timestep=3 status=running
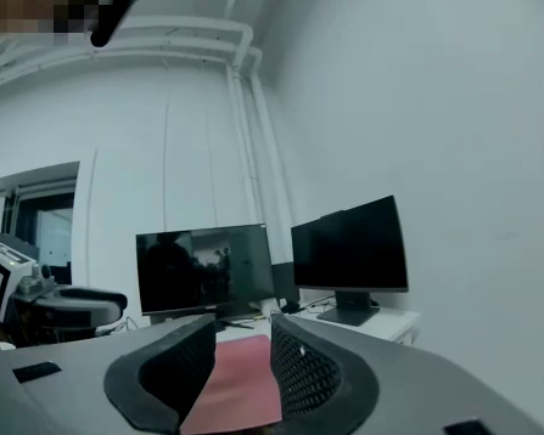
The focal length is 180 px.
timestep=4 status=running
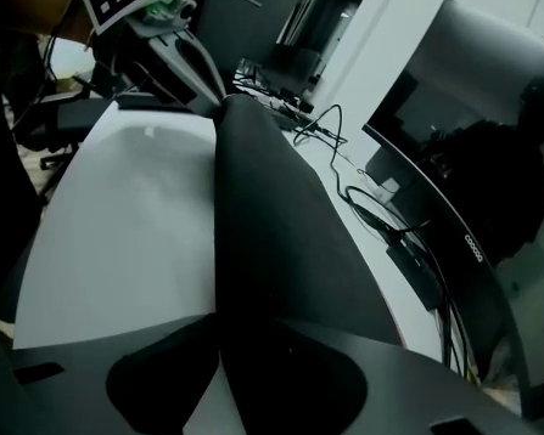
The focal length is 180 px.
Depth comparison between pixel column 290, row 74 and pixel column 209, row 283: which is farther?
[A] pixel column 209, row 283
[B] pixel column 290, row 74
[B] pixel column 290, row 74
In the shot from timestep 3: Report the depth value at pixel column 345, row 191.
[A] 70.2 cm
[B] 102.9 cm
[B] 102.9 cm
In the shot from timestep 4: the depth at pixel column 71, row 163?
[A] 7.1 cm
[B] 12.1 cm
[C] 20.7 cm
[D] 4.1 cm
[B] 12.1 cm
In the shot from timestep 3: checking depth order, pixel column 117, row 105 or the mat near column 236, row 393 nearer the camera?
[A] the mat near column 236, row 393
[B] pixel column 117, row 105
[A] the mat near column 236, row 393
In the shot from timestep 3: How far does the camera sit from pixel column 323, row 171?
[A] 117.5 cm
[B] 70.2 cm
[A] 117.5 cm
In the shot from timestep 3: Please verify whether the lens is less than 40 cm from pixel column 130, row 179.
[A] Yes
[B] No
[B] No
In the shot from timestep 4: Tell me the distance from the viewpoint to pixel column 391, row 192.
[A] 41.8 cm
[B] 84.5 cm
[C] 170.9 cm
[A] 41.8 cm
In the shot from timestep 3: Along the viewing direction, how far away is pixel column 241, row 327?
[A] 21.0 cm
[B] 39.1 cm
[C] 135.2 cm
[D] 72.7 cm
[D] 72.7 cm
